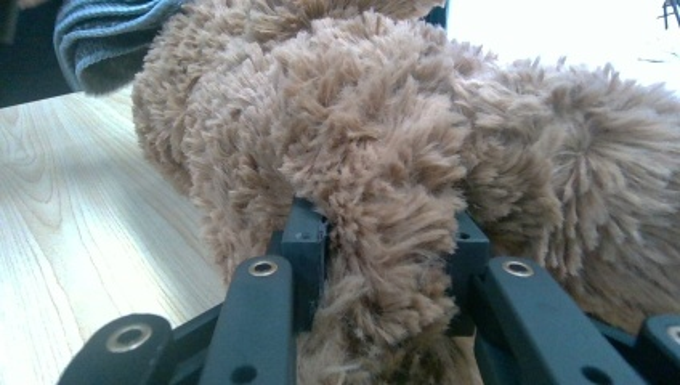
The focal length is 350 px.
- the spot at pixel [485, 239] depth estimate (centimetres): 8
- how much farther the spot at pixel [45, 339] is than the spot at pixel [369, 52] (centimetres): 7
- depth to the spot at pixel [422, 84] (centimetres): 9
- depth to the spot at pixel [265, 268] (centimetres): 7
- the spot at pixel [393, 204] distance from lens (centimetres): 8
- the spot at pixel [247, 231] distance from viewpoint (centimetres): 12
